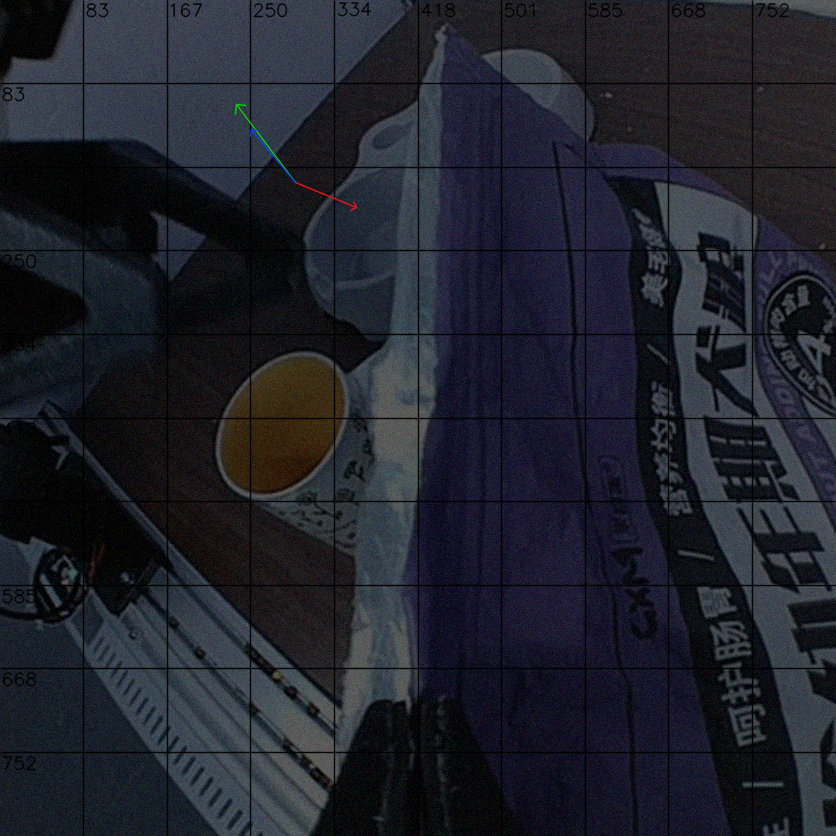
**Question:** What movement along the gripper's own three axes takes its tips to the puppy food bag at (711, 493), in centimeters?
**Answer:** 7.1 cm to the right, 0.1 cm up, 6.0 cm forward

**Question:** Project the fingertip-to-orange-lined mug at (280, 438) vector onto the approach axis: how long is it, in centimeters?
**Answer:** 28.9 cm

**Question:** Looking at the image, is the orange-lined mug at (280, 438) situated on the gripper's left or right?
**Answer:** left

